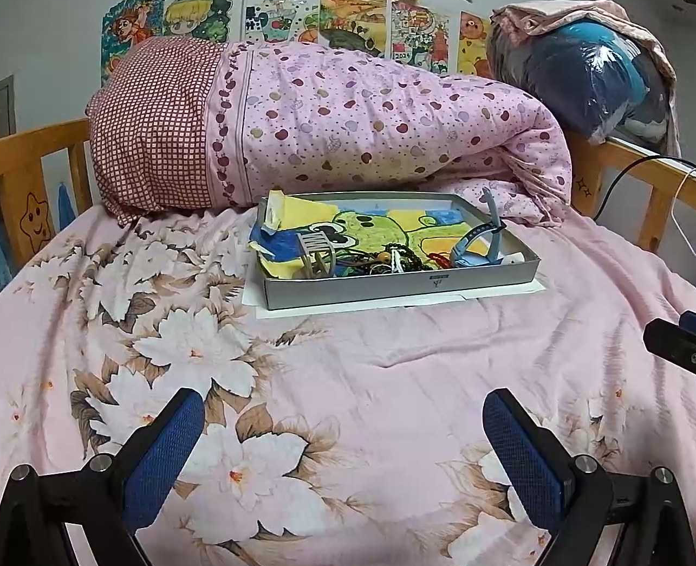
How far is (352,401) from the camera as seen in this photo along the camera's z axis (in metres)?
0.230

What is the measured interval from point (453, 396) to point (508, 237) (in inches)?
12.06

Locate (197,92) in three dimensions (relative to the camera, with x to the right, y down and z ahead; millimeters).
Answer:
(-241, -313, 440)

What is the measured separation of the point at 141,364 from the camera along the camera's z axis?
22.9cm

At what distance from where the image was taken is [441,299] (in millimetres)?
355

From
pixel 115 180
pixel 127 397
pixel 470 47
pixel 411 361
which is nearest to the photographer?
pixel 127 397

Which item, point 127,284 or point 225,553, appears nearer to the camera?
point 225,553

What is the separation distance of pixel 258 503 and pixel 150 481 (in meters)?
0.113

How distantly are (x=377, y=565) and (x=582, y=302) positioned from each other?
37.4 cm

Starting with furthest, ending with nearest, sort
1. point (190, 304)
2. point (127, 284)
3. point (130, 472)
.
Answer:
point (127, 284), point (190, 304), point (130, 472)

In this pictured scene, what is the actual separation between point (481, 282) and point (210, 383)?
1.009 feet

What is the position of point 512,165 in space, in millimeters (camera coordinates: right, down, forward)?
(323, -233, 572)

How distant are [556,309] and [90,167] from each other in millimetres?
882

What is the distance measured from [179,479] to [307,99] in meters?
0.535

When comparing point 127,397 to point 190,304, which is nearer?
point 127,397

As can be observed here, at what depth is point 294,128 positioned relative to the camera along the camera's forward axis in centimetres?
47.4

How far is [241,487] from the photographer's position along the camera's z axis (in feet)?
0.524

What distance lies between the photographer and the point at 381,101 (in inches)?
19.19

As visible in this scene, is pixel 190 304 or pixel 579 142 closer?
pixel 190 304

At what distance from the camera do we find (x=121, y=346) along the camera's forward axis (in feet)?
0.779

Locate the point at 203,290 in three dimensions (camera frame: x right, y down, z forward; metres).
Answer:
(-0.152, 0.007, 0.327)

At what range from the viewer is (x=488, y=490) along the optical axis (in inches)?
6.46

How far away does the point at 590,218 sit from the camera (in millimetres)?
565
